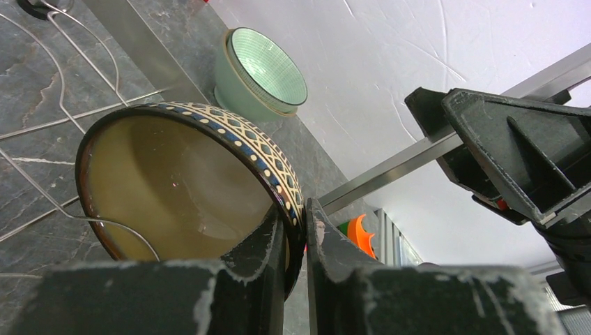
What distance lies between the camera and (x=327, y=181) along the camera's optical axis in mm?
497

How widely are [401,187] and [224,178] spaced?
508 millimetres

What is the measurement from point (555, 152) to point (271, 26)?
0.45 metres

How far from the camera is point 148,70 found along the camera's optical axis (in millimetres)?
297

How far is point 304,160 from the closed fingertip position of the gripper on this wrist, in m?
0.32

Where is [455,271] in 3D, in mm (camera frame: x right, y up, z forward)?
(17, -11, 33)

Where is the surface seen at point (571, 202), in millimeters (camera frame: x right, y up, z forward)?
(143, -18, 158)

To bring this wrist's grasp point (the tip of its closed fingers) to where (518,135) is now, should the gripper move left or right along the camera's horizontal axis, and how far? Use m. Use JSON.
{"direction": "right", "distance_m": 0.119}

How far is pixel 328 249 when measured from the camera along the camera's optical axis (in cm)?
8.5

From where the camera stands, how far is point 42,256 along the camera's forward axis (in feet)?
0.54

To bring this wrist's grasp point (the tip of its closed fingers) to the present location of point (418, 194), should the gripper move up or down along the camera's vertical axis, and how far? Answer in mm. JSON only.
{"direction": "down", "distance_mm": 33}

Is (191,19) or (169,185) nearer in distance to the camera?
(169,185)

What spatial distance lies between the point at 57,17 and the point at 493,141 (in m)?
0.33

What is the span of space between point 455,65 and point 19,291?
0.55 metres

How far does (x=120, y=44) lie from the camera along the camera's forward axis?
285 mm

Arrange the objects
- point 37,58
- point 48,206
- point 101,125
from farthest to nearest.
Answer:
point 37,58 → point 48,206 → point 101,125

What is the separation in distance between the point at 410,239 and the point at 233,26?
553mm

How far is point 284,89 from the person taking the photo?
1.298 ft

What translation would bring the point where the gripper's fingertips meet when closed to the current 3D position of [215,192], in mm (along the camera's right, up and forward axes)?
(-43, 6, 9)

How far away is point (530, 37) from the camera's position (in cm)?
43.4

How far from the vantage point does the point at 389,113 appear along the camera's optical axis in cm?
53.4

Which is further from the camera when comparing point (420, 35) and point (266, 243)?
point (420, 35)

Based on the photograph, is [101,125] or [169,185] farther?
[169,185]

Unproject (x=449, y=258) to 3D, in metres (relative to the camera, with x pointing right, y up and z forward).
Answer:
(0.330, -0.198, 0.660)

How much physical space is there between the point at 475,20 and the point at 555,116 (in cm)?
35.7

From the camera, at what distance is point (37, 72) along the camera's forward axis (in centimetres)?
21.2

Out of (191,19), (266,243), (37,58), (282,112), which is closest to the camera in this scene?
(266,243)
